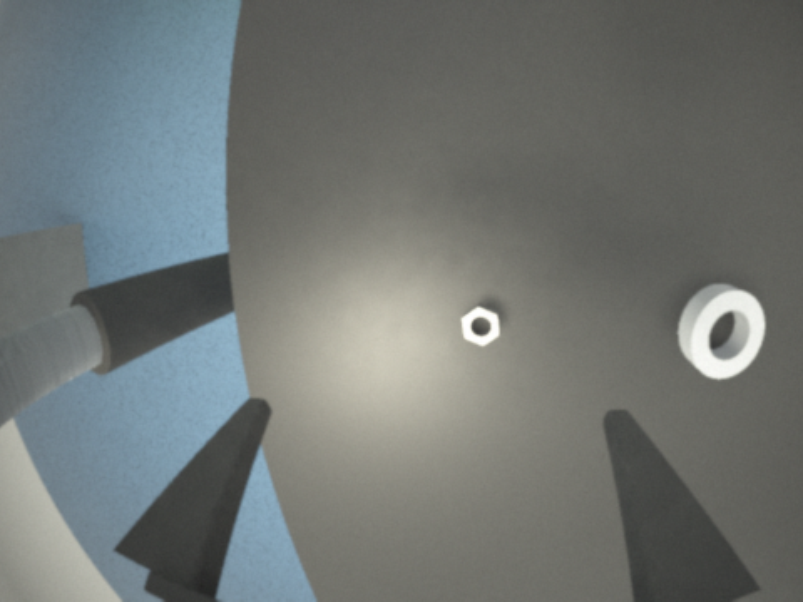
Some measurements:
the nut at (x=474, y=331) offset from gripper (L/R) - 1.4 centimetres right
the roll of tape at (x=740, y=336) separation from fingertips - 20.7 centimetres
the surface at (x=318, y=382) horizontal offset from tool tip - 9.1 centimetres left
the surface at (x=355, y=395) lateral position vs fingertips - 6.4 centimetres left
